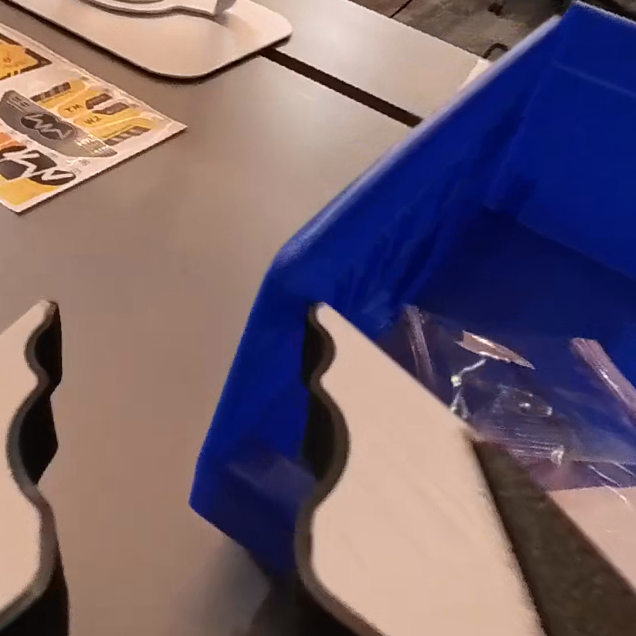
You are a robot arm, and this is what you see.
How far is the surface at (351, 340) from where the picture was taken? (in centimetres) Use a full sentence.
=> The camera is separated from the surface at (351, 340) by 12 centimetres.
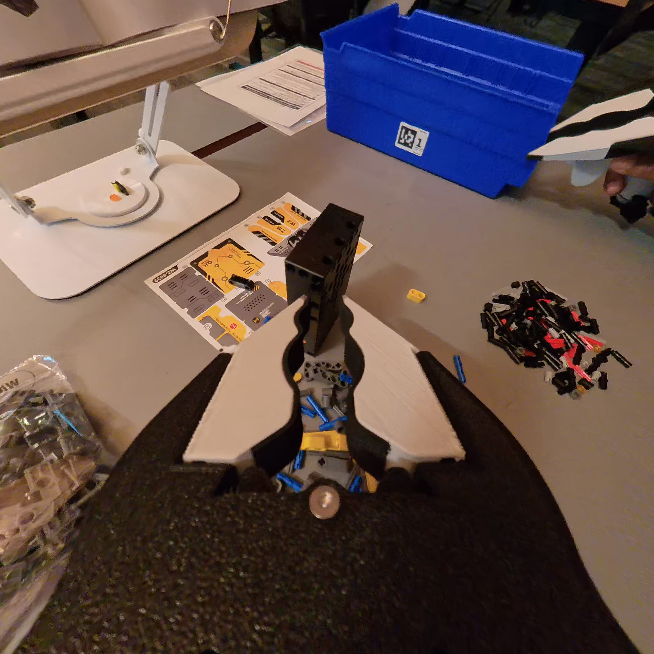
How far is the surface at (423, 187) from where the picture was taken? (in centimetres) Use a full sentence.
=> The camera is separated from the surface at (423, 187) by 36 centimetres.
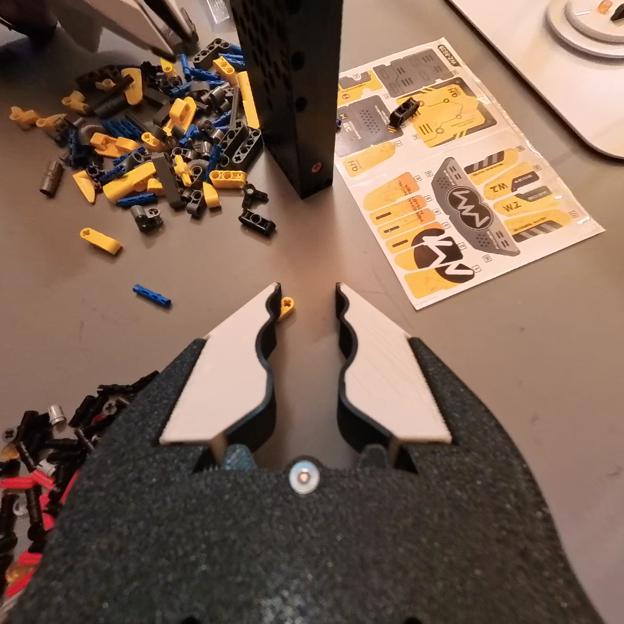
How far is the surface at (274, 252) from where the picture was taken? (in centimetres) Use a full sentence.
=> The camera is separated from the surface at (274, 252) by 16 centimetres.
